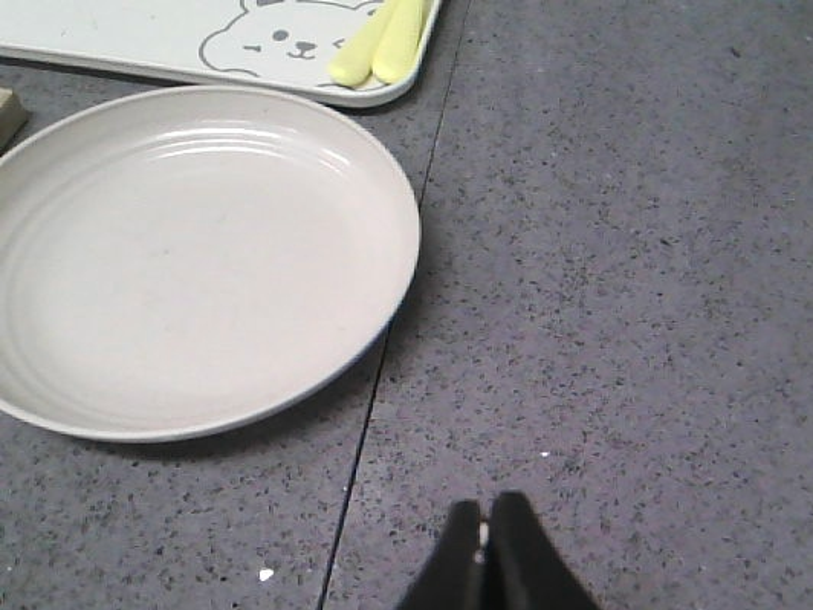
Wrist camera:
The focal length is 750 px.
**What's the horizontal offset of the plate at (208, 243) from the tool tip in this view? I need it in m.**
My estimate is 0.133 meters to the left.

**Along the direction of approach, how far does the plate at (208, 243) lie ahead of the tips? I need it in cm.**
24.8 centimeters or so.

